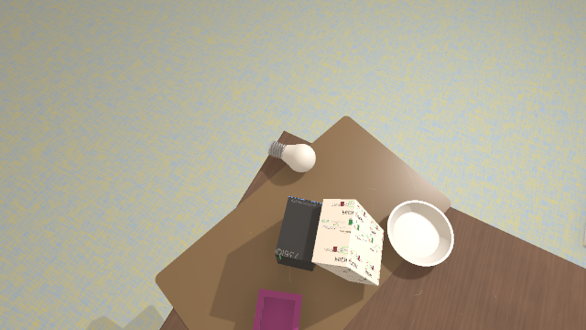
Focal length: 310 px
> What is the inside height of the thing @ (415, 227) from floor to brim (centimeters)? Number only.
1.6
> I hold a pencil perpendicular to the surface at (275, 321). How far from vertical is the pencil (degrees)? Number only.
0
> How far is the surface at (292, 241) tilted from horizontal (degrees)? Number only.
0
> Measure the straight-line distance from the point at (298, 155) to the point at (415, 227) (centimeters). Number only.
21.6
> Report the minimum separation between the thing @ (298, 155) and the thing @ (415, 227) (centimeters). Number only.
14.2
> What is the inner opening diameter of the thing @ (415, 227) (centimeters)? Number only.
9.2
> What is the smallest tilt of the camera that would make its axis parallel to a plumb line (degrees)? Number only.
25
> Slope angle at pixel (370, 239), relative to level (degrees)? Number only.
59
